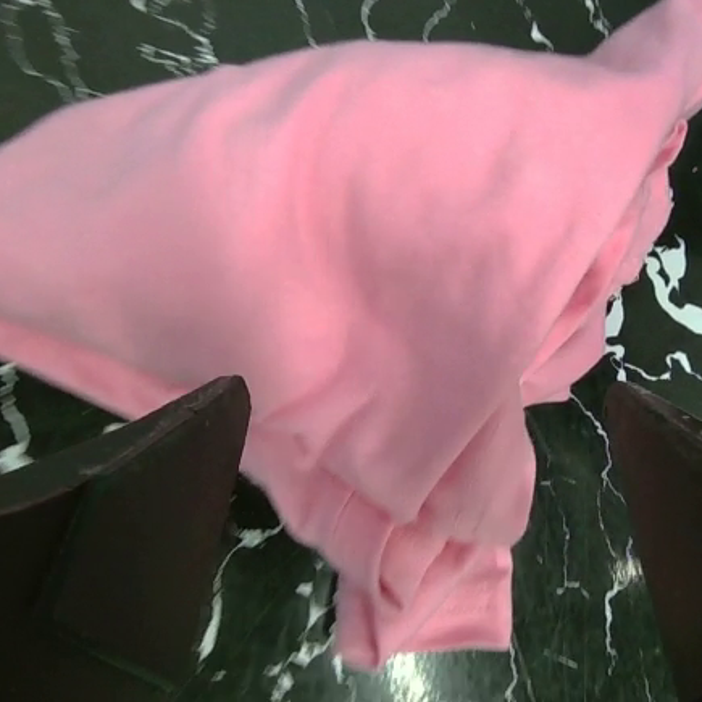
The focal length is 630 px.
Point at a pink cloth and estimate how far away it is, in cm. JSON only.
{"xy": [391, 234], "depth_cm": 18.3}
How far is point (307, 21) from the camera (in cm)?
25.5
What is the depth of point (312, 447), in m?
0.194
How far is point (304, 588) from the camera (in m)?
0.215
